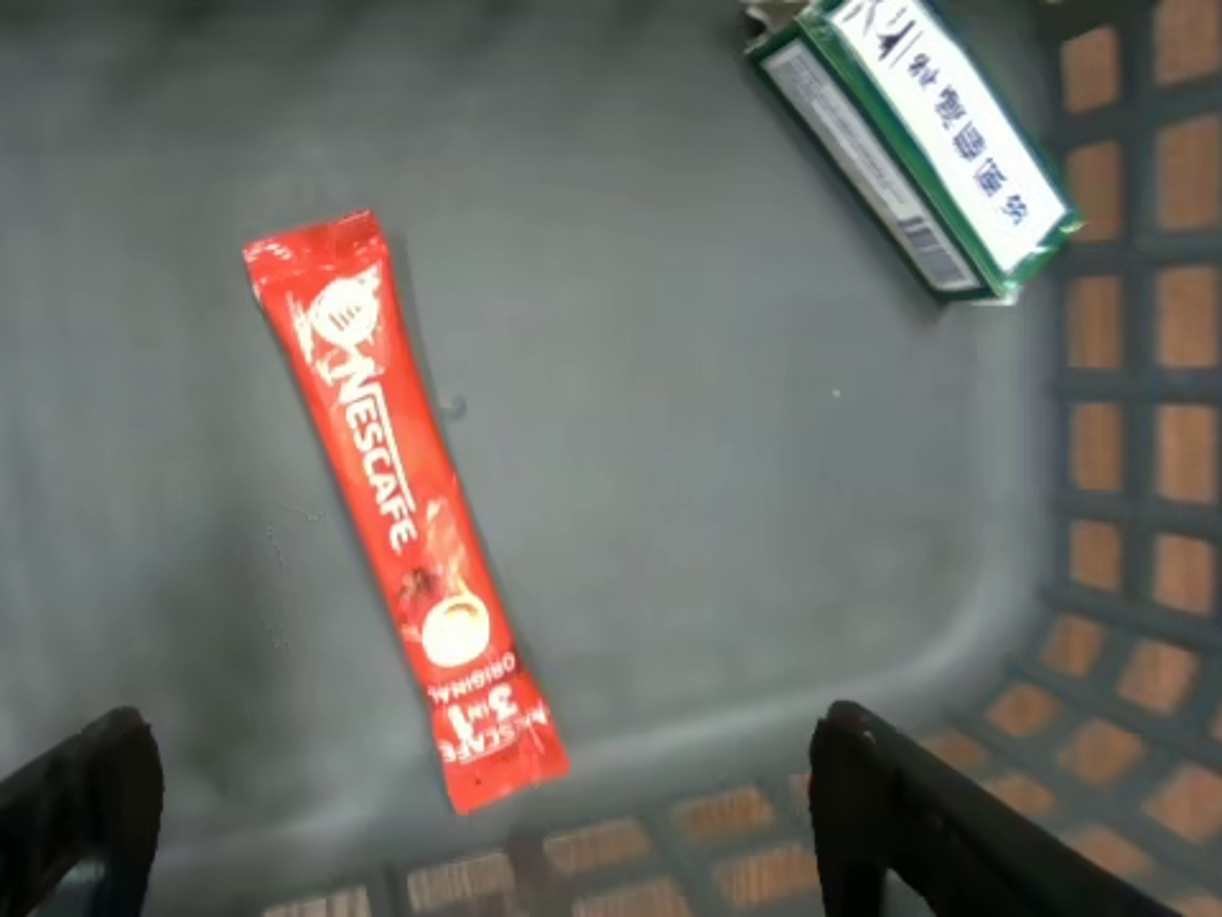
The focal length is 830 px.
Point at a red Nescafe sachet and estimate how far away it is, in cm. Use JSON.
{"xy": [408, 510], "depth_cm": 21.1}
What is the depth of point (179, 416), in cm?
20.2
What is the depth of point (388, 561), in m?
0.212
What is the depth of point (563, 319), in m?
0.219
